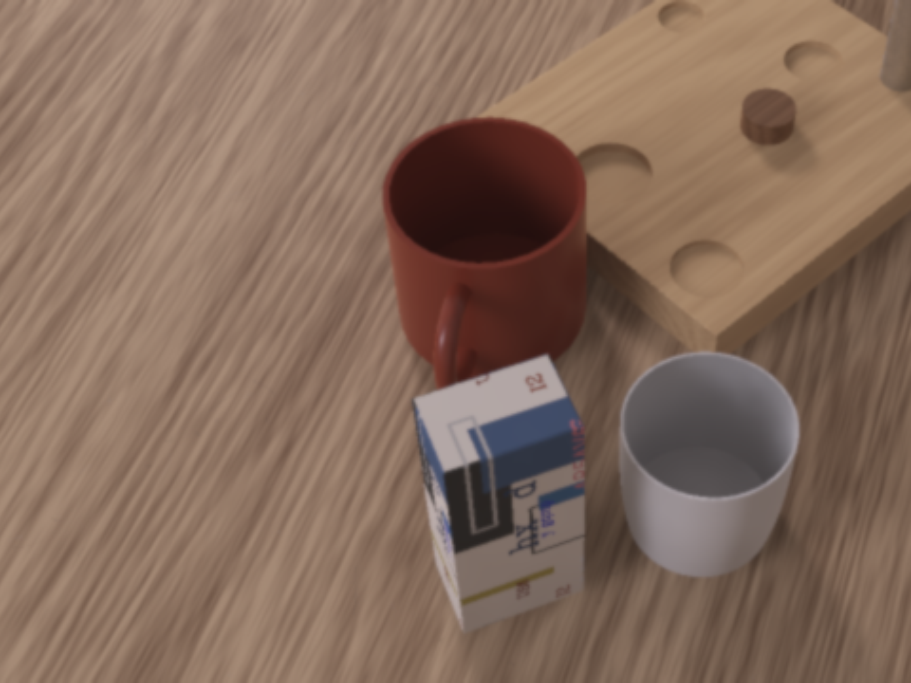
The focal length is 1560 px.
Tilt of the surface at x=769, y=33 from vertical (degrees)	90
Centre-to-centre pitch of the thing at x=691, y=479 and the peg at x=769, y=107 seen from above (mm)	219
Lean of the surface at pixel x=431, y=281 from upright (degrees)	0
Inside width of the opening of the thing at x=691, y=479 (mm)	70
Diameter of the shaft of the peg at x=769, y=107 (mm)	27
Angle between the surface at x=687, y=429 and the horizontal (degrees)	84
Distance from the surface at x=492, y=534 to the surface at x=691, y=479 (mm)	128
